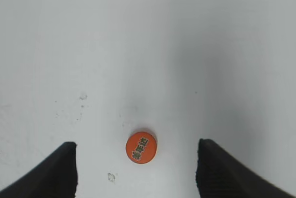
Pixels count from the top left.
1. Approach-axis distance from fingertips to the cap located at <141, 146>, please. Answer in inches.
3.4
